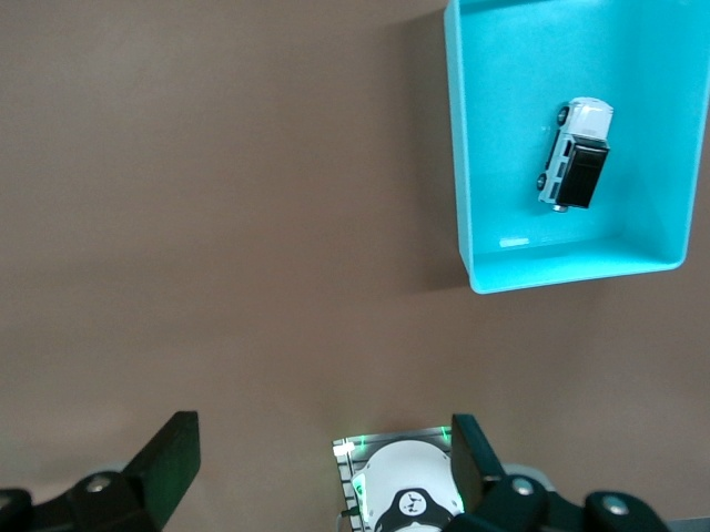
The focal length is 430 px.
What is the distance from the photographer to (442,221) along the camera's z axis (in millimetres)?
560

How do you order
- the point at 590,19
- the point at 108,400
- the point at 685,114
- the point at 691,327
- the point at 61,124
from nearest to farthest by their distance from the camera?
the point at 685,114 → the point at 590,19 → the point at 61,124 → the point at 691,327 → the point at 108,400

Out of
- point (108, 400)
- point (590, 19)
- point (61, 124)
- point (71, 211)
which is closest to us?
point (590, 19)

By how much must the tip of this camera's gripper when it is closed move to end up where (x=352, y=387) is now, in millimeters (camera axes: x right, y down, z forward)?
(3, 122, 487)

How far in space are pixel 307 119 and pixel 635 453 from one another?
2.407 ft

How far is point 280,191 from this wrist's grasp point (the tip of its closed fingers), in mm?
421

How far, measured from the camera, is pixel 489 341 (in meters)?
0.624

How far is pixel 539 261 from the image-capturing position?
540 millimetres

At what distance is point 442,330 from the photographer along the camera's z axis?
617mm

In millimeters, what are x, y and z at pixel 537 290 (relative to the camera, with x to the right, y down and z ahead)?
(251, 32, 598)

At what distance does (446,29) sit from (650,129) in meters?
0.263

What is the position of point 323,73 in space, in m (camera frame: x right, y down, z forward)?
(-0.040, -0.226, 0.497)

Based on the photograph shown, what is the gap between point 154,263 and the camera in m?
0.579

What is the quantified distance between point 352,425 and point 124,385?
354 millimetres

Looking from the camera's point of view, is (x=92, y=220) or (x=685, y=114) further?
(x=92, y=220)

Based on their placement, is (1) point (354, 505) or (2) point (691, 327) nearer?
(2) point (691, 327)

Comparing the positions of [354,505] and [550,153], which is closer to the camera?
[550,153]

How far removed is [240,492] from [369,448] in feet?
0.796

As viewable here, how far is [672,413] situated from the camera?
0.671 m

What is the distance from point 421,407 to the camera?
0.665 metres

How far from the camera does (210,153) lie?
0.528 meters

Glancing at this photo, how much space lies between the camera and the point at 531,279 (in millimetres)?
495

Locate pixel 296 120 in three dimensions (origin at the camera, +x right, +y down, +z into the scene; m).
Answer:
(-0.073, -0.177, 0.515)

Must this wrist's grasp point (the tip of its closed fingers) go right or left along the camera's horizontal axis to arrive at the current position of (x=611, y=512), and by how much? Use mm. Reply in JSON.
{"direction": "right", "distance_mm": 66}

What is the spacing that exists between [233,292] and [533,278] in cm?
38.8

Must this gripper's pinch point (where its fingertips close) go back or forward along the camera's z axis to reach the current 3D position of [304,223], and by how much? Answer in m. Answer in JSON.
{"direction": "forward", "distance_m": 0.396}

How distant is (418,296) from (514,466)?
1.164 feet
